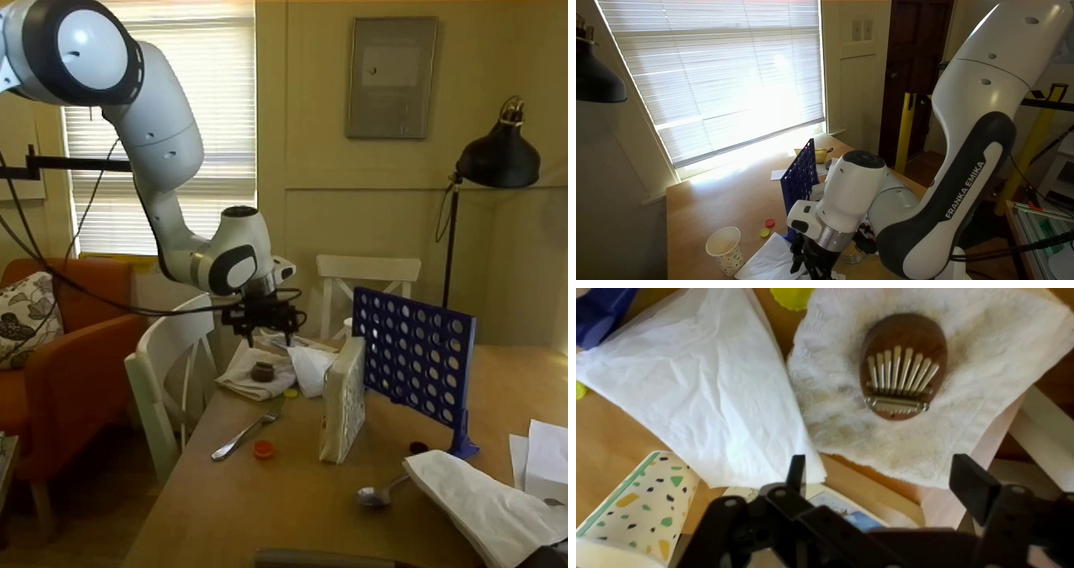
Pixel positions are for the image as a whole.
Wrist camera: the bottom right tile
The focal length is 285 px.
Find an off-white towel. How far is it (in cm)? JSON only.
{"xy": [879, 444], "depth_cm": 22.1}
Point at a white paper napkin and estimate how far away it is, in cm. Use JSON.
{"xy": [720, 388], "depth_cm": 22.8}
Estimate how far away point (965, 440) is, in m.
0.209
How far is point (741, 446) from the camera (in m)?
0.253
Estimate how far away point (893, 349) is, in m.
0.152
